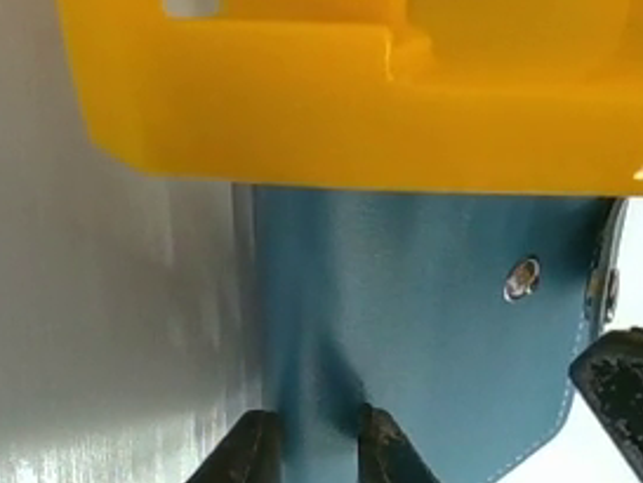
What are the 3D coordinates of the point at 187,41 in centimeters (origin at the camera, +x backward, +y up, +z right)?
(-7.4, 1.6, -1.1)

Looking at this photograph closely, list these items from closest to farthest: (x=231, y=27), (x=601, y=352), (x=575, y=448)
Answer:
(x=231, y=27) → (x=601, y=352) → (x=575, y=448)

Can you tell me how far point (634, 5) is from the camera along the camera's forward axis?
0.269ft

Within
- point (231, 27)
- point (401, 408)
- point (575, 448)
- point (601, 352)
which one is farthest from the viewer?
point (575, 448)

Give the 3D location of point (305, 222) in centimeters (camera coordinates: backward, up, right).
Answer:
(-12.7, 0.2, -0.2)

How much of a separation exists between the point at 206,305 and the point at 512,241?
52mm

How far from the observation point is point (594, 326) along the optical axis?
0.181m

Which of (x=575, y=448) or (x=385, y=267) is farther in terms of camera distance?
(x=575, y=448)

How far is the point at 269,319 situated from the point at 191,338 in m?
0.012

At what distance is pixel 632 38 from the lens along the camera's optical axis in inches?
3.04

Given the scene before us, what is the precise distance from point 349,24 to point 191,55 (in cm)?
1.3

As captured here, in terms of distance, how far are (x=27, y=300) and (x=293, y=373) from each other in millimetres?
44

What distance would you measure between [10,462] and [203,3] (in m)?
0.078

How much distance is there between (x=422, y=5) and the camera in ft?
0.277

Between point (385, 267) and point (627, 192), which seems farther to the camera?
point (385, 267)

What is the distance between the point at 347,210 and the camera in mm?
128

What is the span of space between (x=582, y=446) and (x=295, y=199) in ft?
0.609

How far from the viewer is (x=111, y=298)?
0.126 meters

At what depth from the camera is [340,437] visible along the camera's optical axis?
15.1 cm

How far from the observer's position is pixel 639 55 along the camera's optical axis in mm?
75

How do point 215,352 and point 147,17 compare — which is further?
point 215,352

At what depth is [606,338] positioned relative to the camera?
0.136 meters

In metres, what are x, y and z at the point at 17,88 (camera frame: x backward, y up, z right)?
(-0.104, 0.017, -0.034)
